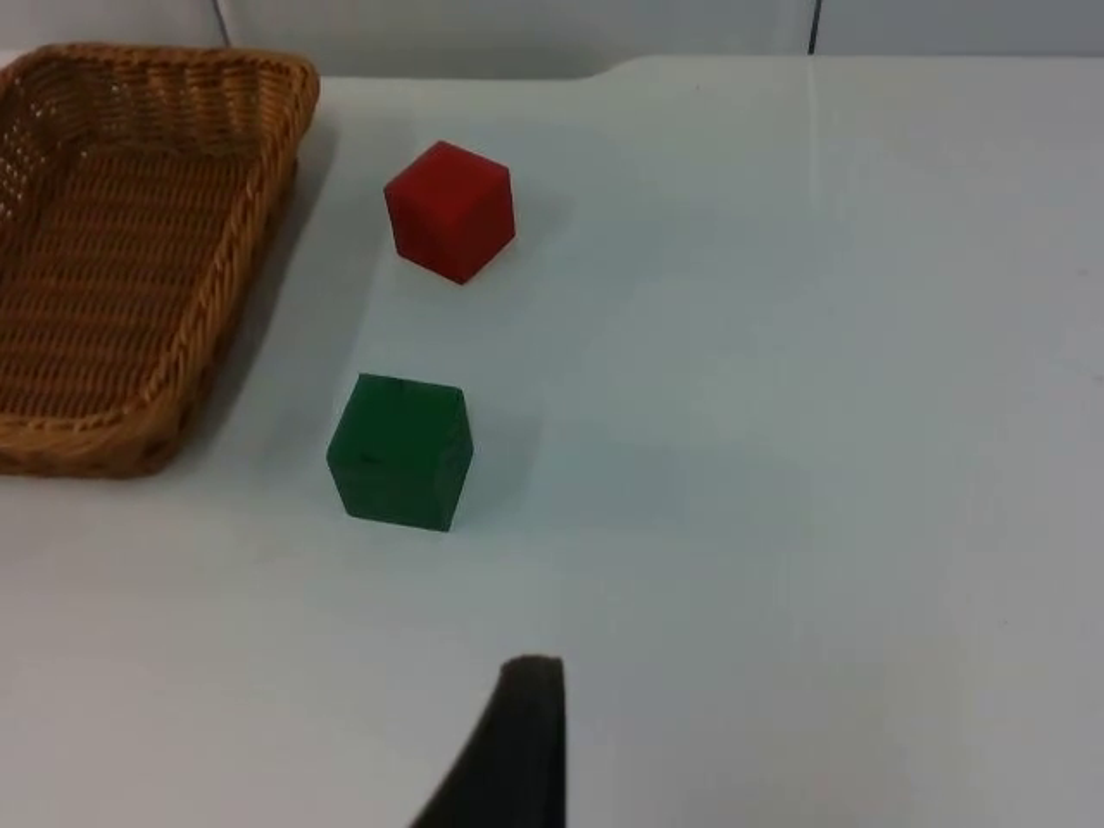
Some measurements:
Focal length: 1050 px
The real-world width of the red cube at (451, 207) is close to 7.5 cm.
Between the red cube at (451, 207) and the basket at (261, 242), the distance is 10.4 cm.
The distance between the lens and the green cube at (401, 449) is 45.4 cm.
